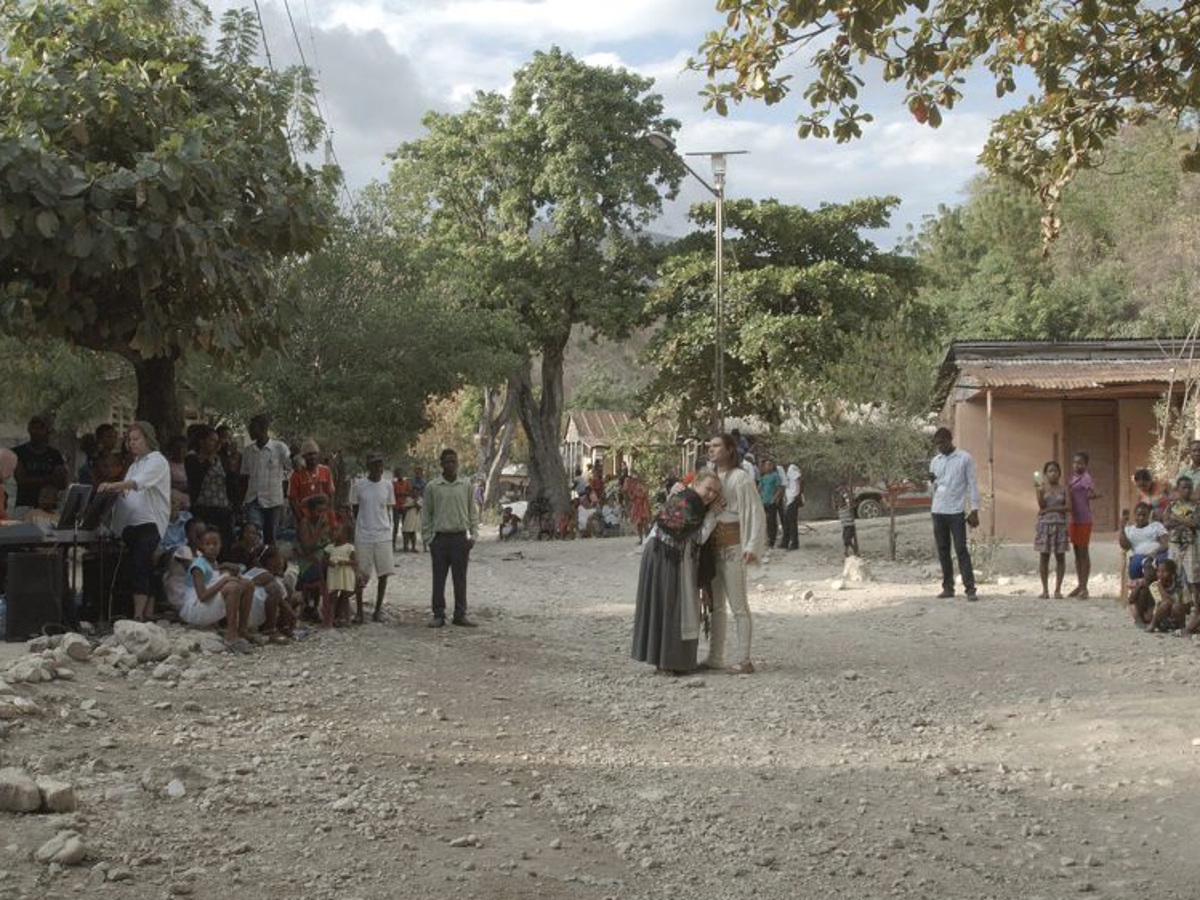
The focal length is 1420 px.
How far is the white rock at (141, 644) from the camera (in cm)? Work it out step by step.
Opposite edges: (111, 639), (170, 639)
True size ≈ 38.5 cm
Size in pixels = 170 − 111 = 59 px
Depth = focal length × true size ÷ size in pixels = 1420 × 38.5 ÷ 59 = 926.6 cm
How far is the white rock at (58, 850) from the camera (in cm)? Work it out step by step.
Opposite edges: (35, 852), (88, 852)
True size ≈ 18.8 cm
Size in pixels = 88 − 35 = 53 px
Depth = focal length × true size ÷ size in pixels = 1420 × 18.8 ÷ 53 = 503.7 cm
